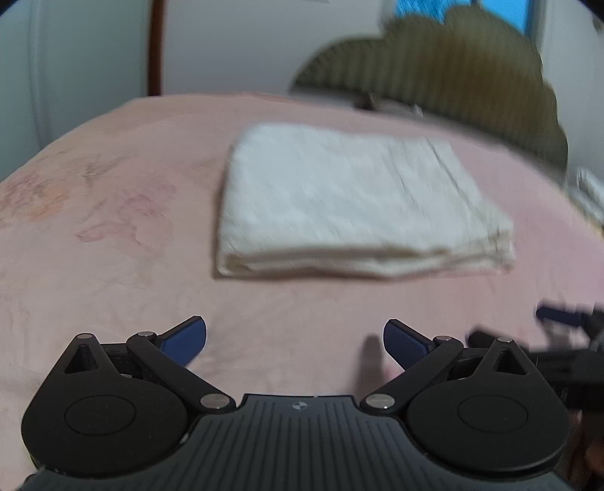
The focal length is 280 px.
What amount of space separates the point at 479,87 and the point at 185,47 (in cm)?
168.2

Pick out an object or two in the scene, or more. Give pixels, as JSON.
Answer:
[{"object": "cream-white pants", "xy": [347, 200]}]

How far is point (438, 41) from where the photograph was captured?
1057 millimetres

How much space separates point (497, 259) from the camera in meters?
0.24

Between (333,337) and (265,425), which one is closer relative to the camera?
(265,425)

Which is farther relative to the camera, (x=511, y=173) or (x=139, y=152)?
(x=511, y=173)

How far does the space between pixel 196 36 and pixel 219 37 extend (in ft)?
0.45

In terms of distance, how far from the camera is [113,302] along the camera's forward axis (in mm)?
151

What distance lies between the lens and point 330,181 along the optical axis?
0.853ft

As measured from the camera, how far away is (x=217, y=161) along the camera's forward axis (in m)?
0.31

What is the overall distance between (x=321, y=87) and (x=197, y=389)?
1550mm

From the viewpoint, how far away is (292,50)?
3.858 ft

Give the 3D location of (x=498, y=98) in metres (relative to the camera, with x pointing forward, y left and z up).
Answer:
(1.194, -1.218, 0.963)

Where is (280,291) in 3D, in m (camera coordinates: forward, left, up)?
(0.184, 0.012, -0.024)

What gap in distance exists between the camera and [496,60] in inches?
41.32

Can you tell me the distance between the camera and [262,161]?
0.773 feet

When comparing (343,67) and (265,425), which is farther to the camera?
(343,67)

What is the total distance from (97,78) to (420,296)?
1286mm
